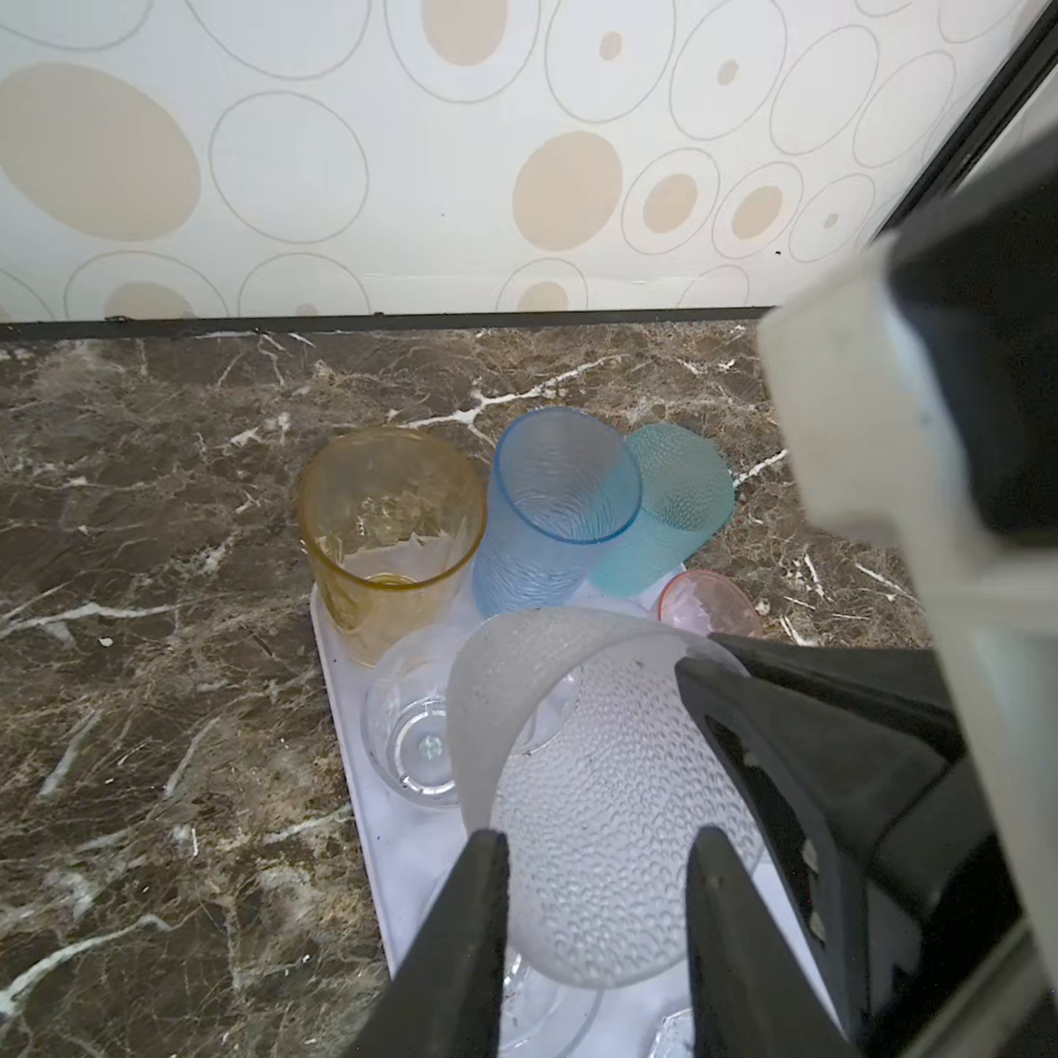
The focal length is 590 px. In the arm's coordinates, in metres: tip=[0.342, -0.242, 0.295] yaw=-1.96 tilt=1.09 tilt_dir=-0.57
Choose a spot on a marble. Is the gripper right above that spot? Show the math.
Marble: at (57, 846)
Spot straight below the gripper: (413, 934)
Offset right in the image ≈ -0.174 m
Offset up in the image ≈ 0.034 m
Image right, in the arm's axes = (cos(yaw), sin(yaw)) = (cos(-1.96), sin(-1.96)) = (-0.379, -0.925)
Image up, in the arm's axes = (-sin(yaw), cos(yaw)) = (0.925, -0.379)
Move = offset right × image right + offset up × image up = -0.174 × (-0.379, -0.925) + 0.034 × (0.925, -0.379) = (0.097, 0.148) m
New position = tip + move = (0.342, -0.242) + (0.097, 0.148) = (0.439, -0.094) m
Length of the move = √(0.097² + 0.148²) = 0.177 m
Lined up (within 0.02 m)? 0.177 ≥ 0.02, so no
